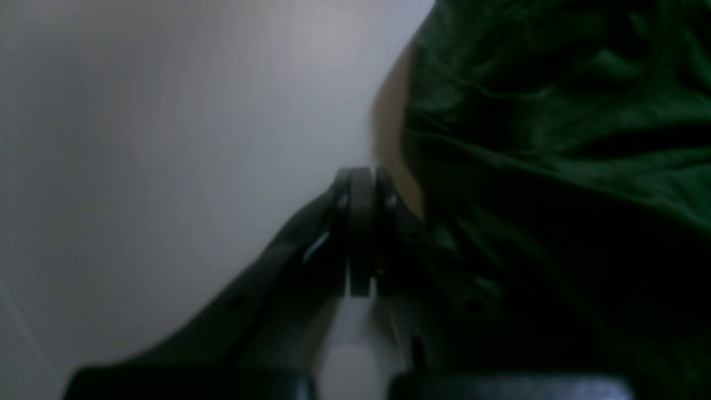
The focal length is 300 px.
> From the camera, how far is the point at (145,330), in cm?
Approx. 12.1cm.
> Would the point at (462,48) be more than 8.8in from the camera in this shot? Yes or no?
No.
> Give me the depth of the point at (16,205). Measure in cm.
Approx. 11.8cm.
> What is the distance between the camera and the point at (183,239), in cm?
Approx. 12.4cm.
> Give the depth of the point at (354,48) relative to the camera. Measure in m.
Approx. 0.134m.
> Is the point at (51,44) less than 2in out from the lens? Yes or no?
No.
